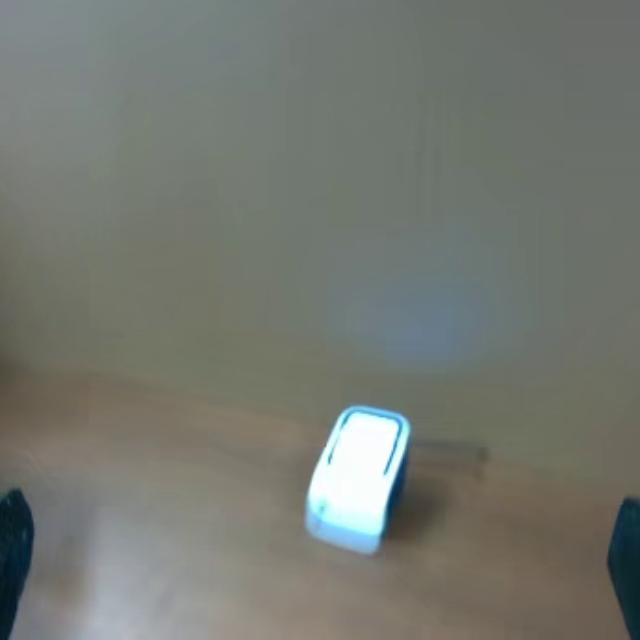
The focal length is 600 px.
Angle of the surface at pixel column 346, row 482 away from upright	74°
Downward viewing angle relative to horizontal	25°
